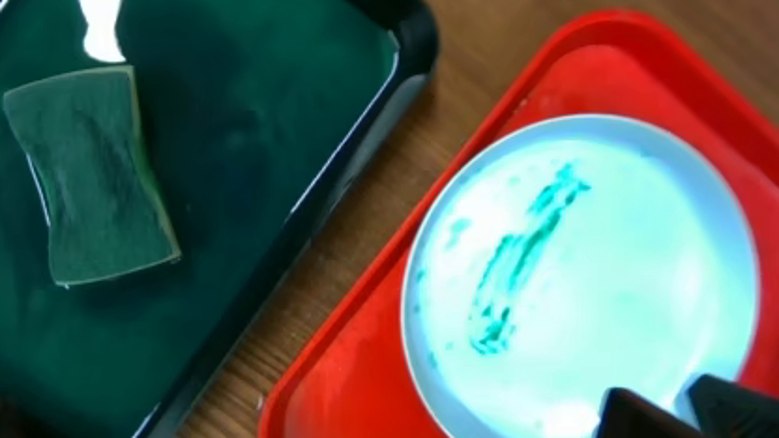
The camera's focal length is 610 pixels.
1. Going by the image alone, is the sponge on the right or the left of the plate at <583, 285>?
left
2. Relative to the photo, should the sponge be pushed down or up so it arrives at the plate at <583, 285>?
down
